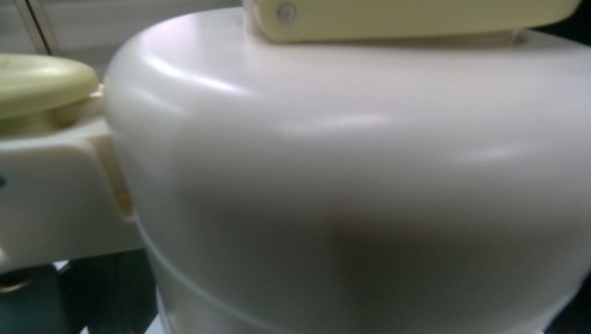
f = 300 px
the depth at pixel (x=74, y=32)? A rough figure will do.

approx. 112 cm

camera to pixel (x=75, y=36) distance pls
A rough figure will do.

approx. 113 cm

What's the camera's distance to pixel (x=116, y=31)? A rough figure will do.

approx. 121 cm

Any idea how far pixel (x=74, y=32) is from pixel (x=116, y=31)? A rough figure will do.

approx. 14 cm

